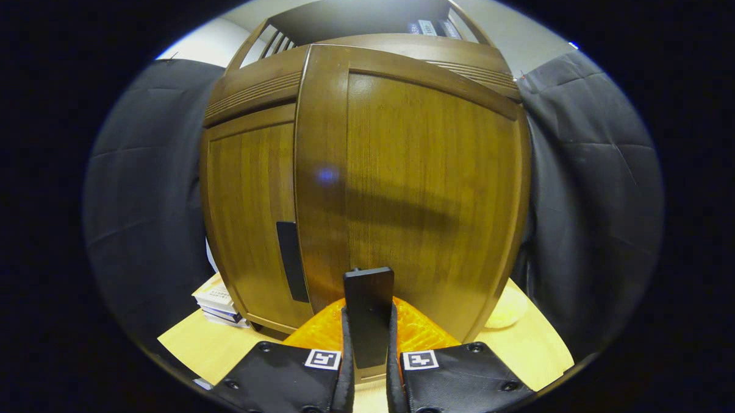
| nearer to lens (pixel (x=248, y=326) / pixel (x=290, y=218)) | pixel (x=290, y=218) |
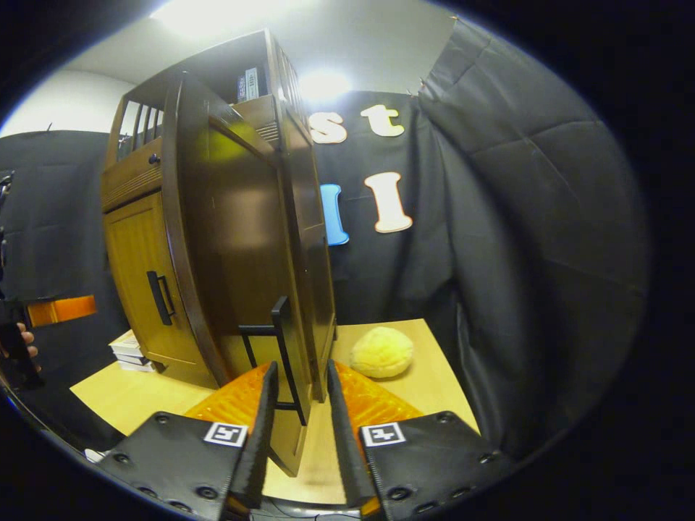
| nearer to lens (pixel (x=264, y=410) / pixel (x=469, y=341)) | pixel (x=264, y=410) |
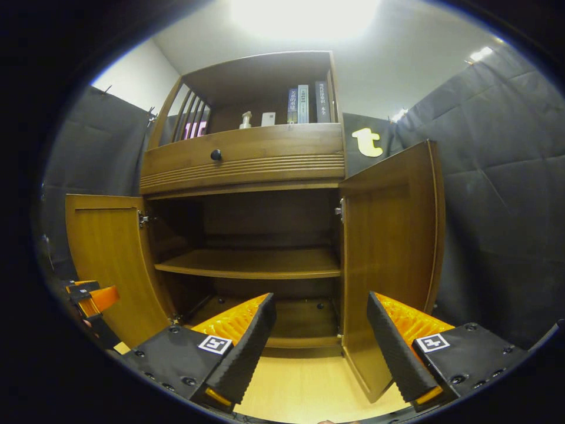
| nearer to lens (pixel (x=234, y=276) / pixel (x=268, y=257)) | pixel (x=234, y=276) |
